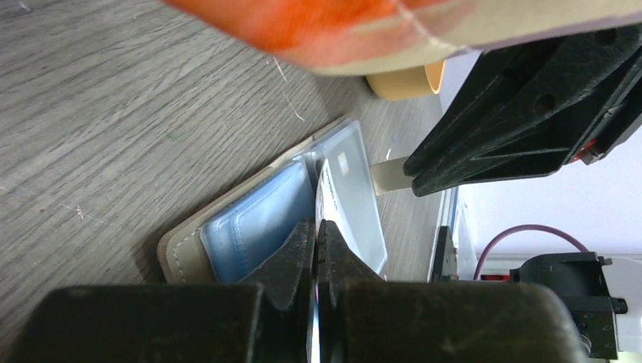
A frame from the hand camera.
**Does pixel 371,119 fall at a range of less than 200 mm from the camera?**
no

**Which one is closer to the lens, pixel 608,54 or pixel 593,262, in this image?**
pixel 608,54

**is pixel 234,47 more distant from the lens than pixel 183,265**
yes

**How far into the scene is pixel 393,76, counting from the camera in mm? Just the number.**
242

**For this image, determine the depth of pixel 352,142. I need it in mm. Just the number.**
201

**What is the direct line distance between pixel 608,54 and pixel 352,142 in mm? Just the number.**
114

